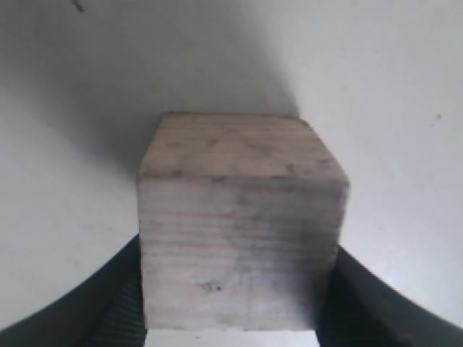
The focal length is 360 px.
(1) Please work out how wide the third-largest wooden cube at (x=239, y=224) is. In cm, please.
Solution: 4.9 cm.
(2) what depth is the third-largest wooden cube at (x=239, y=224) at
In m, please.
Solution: 0.086 m.
